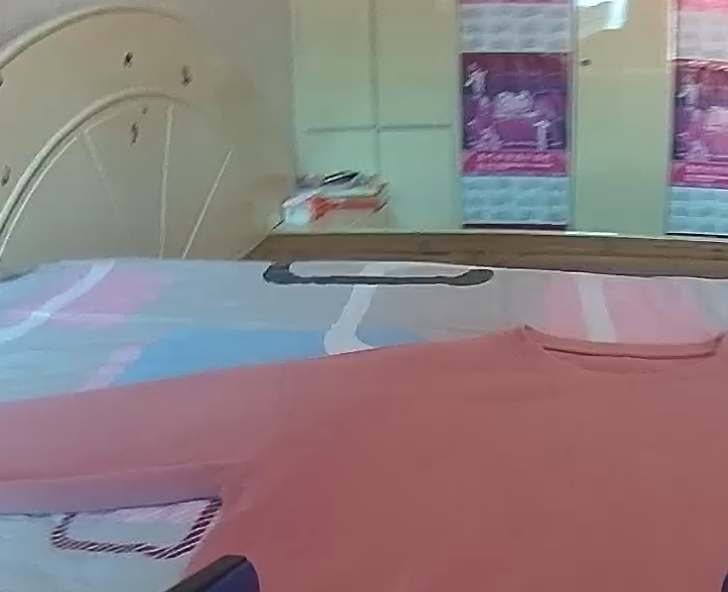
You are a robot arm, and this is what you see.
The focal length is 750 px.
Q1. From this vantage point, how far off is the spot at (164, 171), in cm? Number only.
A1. 172.4

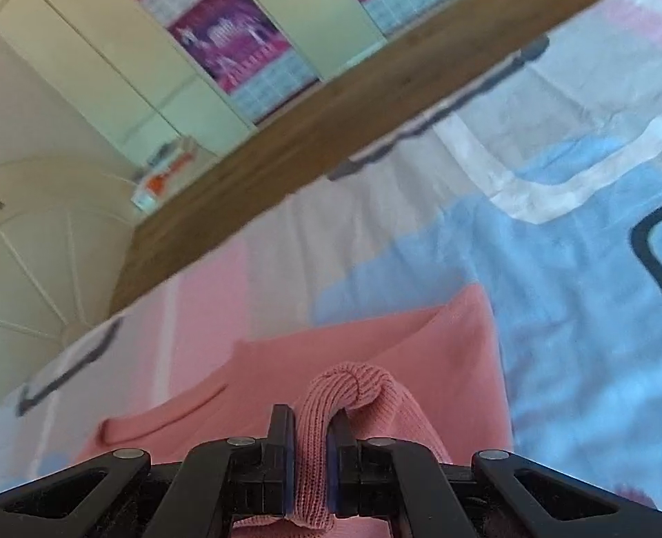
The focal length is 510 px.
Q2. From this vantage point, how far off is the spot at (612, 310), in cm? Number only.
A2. 22.6

